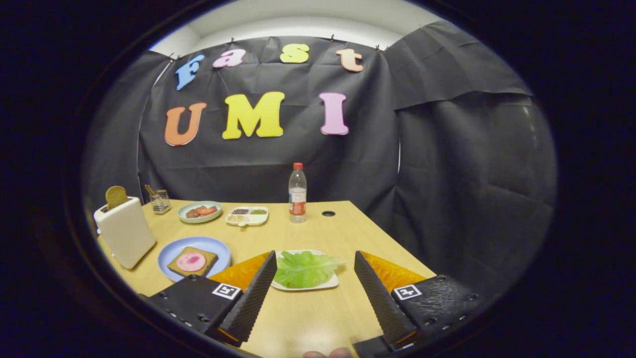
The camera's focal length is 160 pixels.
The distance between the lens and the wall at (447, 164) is 61 centimetres.
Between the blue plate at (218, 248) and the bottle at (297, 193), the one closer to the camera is the blue plate.
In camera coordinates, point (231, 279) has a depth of 8 centimetres.
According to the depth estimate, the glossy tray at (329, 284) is 24 centimetres from the camera.
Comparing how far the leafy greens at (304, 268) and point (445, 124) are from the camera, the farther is point (445, 124).
